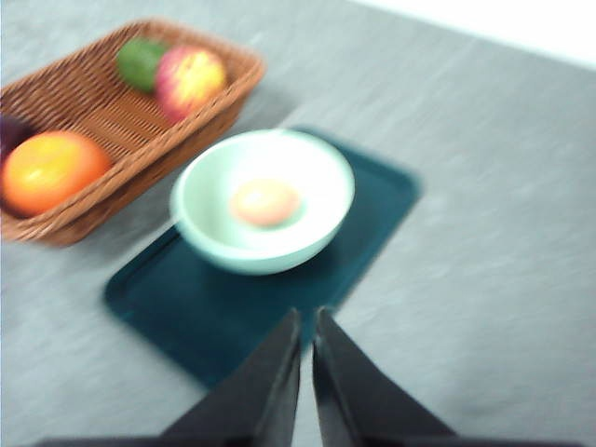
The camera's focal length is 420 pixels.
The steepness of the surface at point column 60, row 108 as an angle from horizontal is 85 degrees.
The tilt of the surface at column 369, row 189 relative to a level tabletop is 2 degrees.
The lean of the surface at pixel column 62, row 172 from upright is 55 degrees.
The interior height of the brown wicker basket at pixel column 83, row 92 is 6.0 centimeters.
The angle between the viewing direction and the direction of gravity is 39 degrees.
